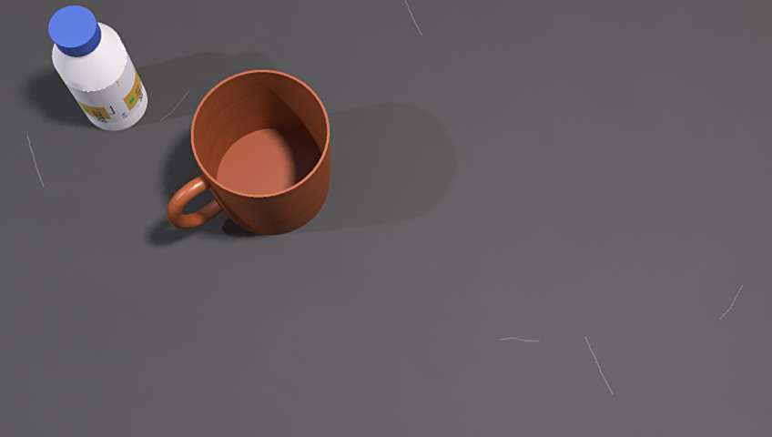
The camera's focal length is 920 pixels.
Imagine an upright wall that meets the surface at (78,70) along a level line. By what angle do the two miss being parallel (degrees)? 25 degrees
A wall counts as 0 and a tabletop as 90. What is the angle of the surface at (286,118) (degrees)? 3 degrees
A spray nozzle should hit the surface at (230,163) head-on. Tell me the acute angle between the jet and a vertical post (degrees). 0 degrees
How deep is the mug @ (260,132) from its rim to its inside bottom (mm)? 87 mm
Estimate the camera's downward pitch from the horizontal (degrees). 72 degrees
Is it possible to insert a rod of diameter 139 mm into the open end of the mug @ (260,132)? no
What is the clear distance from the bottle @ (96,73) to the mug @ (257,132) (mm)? 67 mm
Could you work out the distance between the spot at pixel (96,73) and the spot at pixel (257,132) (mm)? 126 mm
